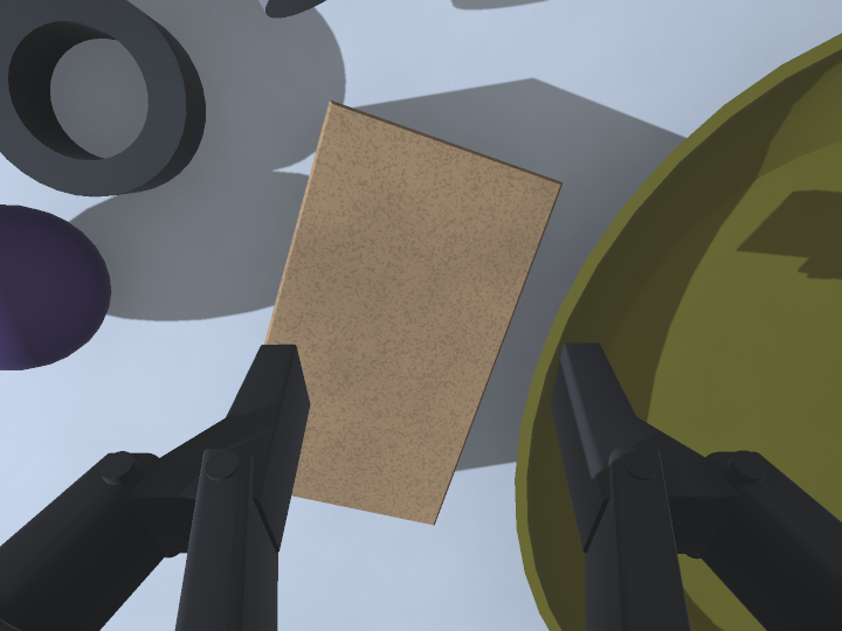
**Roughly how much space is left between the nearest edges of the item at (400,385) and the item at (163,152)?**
1.3 inches

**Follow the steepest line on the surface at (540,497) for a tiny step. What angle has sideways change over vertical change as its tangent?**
51°

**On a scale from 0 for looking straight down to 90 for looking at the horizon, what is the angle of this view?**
17°

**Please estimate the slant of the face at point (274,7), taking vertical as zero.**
0°

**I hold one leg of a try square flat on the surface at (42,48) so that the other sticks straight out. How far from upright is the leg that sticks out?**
90°

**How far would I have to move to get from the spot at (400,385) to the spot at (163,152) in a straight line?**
3.4 inches

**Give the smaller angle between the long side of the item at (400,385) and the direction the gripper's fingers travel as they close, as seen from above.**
71°

